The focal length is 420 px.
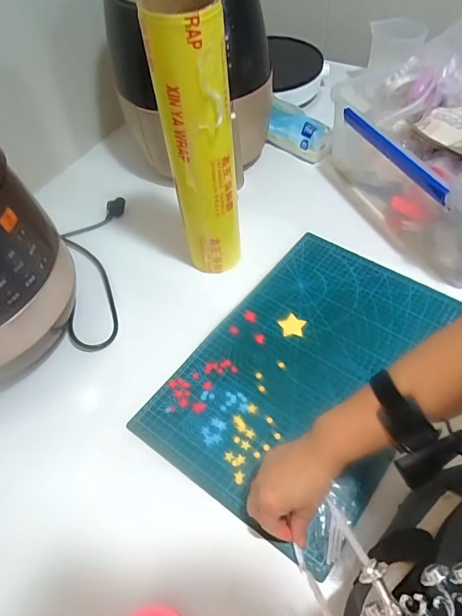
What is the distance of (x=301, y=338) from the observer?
2.064 feet

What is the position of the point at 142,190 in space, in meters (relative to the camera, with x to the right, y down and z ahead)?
(-0.184, -0.245, 0.913)

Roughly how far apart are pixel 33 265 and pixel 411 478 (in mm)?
489

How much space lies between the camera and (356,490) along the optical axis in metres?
0.487

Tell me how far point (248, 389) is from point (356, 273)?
27.8 centimetres

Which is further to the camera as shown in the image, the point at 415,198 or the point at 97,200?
the point at 97,200

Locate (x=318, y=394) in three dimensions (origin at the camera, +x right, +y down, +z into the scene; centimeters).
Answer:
(11.9, 11.8, 56.6)

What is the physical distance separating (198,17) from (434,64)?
51.5 centimetres

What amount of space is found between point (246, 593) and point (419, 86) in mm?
799

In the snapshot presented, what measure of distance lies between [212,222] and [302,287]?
177 millimetres

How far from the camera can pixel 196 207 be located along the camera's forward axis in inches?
24.60

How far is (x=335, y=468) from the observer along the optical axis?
394 millimetres

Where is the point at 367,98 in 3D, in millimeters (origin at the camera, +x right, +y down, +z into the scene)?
(286, -436, 898)

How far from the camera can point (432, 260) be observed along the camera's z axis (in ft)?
2.221

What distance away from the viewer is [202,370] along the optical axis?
60.5cm

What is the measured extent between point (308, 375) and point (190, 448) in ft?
0.617

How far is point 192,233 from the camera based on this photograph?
0.668 meters

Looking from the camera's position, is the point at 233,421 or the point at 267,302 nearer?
the point at 233,421

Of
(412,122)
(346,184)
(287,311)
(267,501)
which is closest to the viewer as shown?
(267,501)

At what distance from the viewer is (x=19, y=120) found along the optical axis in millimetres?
870

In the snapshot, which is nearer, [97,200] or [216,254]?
[216,254]

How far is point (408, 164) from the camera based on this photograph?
0.635 m

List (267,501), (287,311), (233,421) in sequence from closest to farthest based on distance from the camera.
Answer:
(267,501), (233,421), (287,311)
